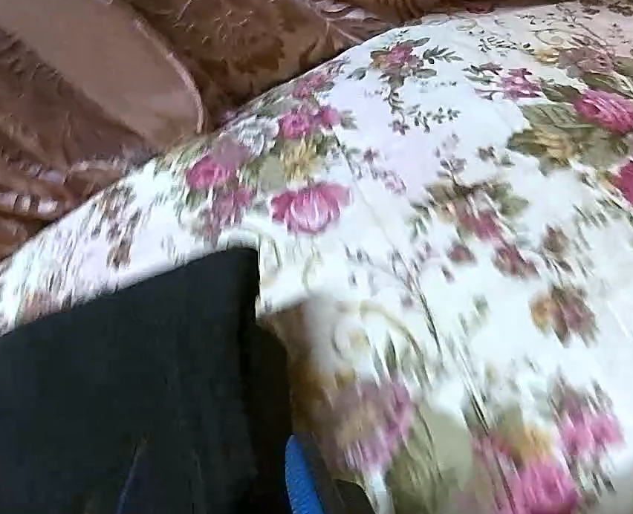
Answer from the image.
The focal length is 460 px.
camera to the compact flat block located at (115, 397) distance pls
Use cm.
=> About 20.5 centimeters
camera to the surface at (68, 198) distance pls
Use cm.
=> About 57.9 centimeters
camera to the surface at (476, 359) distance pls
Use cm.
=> About 22.7 centimeters
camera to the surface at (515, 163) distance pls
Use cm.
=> About 30.3 centimeters
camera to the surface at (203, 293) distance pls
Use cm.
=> About 22.1 centimeters
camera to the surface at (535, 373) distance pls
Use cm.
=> About 20.8 centimeters
